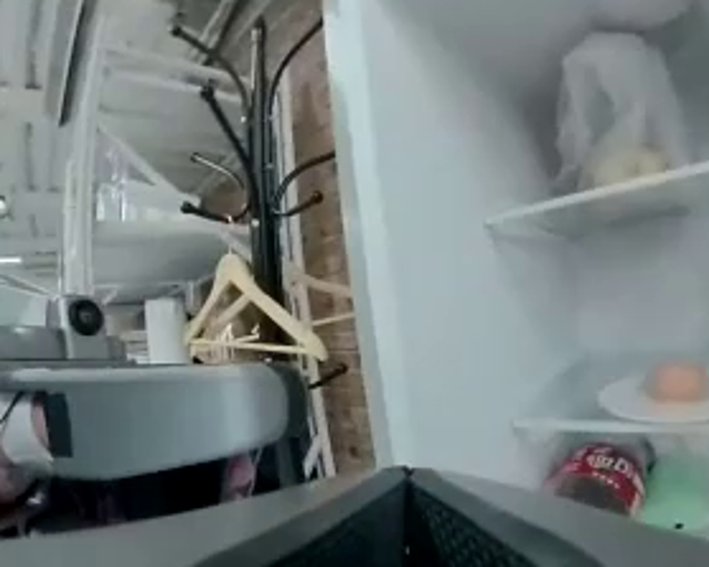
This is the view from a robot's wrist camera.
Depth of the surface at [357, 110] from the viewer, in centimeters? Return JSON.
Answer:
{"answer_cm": 27.8}
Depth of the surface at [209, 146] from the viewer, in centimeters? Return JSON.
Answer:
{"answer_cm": 150.2}
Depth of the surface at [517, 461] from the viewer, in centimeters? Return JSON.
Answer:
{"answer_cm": 33.7}
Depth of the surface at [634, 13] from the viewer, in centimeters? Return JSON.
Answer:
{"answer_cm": 28.6}
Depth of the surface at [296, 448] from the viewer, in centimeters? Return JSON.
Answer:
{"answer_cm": 69.2}
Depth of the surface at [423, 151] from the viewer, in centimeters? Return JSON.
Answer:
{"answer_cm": 30.9}
